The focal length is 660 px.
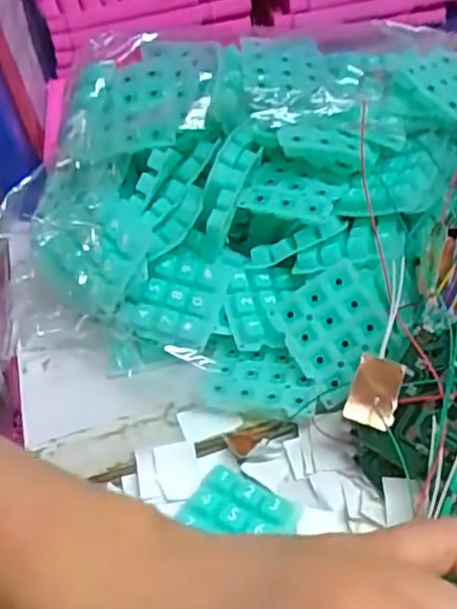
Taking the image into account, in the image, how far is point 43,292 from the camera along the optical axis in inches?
14.86

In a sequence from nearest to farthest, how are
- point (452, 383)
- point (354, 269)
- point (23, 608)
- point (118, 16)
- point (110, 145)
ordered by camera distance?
1. point (23, 608)
2. point (452, 383)
3. point (354, 269)
4. point (110, 145)
5. point (118, 16)

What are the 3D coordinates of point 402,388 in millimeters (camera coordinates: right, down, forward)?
(78, 38, 293)

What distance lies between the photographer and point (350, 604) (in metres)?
0.16

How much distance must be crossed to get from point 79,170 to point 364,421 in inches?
8.39

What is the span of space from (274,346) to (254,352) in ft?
0.04

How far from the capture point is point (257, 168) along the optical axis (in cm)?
36.4

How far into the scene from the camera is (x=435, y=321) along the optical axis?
29.4 centimetres

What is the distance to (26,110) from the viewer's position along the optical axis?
45.2 centimetres

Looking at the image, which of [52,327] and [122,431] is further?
[52,327]

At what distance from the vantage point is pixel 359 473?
1.044ft

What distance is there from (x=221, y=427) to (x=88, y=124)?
0.18 m

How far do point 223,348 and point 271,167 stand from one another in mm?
105

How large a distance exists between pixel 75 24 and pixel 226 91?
229 mm

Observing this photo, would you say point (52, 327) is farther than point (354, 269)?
Yes

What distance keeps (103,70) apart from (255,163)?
103 millimetres

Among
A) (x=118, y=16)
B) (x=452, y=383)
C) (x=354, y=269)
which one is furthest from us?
(x=118, y=16)

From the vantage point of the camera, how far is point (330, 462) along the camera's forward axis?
328 millimetres

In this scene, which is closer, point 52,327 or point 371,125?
point 371,125

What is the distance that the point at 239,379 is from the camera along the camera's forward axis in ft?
1.13

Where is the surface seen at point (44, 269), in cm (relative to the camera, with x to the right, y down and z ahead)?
(-10.0, -1.9, 36.9)

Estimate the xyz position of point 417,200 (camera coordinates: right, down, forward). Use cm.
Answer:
(9.6, -5.3, 33.3)

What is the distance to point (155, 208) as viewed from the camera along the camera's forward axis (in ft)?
1.18
